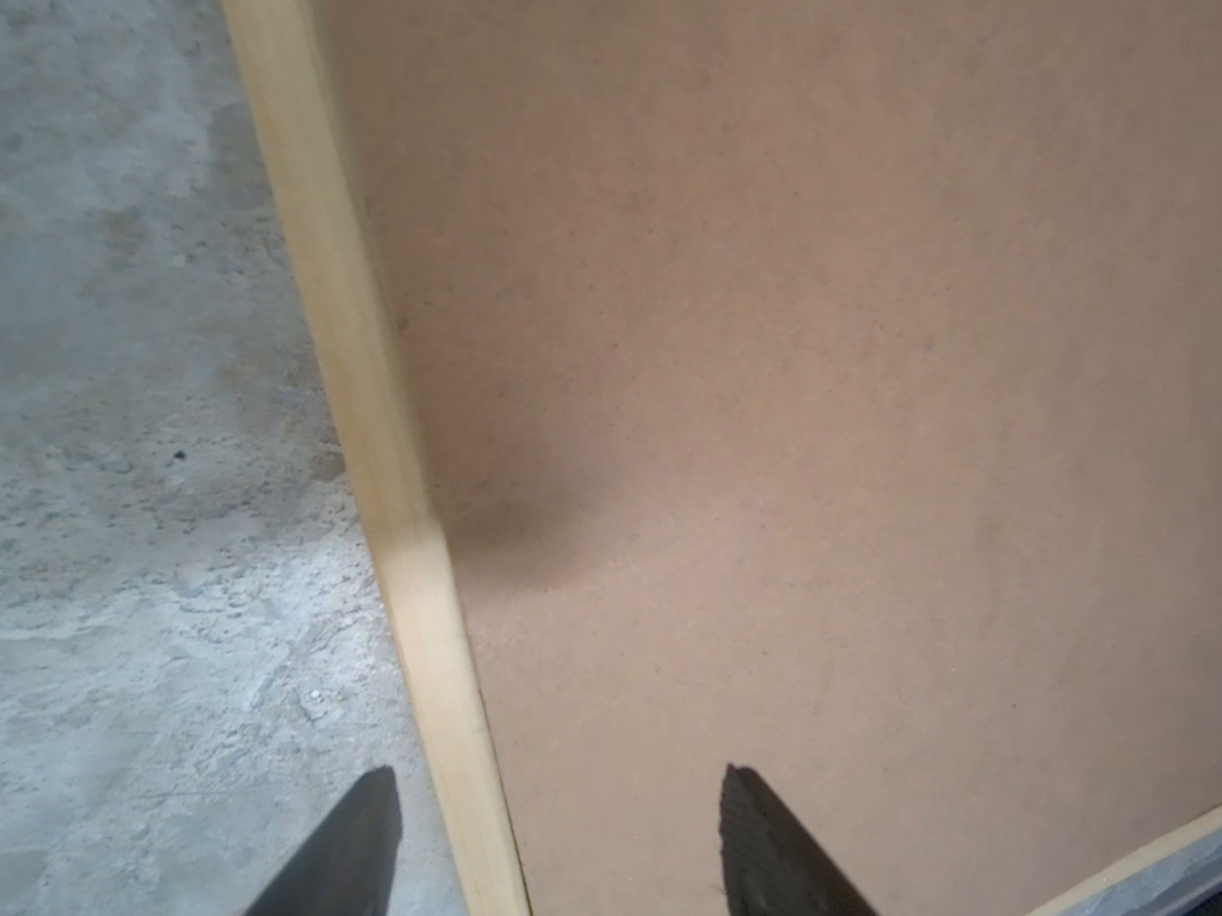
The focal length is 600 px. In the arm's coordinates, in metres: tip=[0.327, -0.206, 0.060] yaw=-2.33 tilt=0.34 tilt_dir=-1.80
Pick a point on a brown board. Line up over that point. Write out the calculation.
Brown board: pixel (903, 223)
Spot straight below the gripper: (498, 634)
Gap right in the picture ≈ 0.092 m
Gap up in the picture ≈ 0.083 m
Picture right, in the arm's axes = (cos(yaw), sin(yaw)) = (cos(-2.33), sin(-2.33)) = (-0.688, -0.725)
Picture up, in the arm's axes = (-sin(yaw), cos(yaw)) = (0.725, -0.688)
Move = gap right × picture right + gap up × picture up = 0.092 × (-0.688, -0.725) + 0.083 × (0.725, -0.688) = (-0.003, -0.124) m
New position = tip + move = (0.327, -0.206) + (-0.003, -0.124) = (0.324, -0.330) m
Distance to move = √((-0.003)² + (-0.124)²) = 0.124 m
Lined up to begin with (within 0.02 m)? 0.124 ≥ 0.02, so no
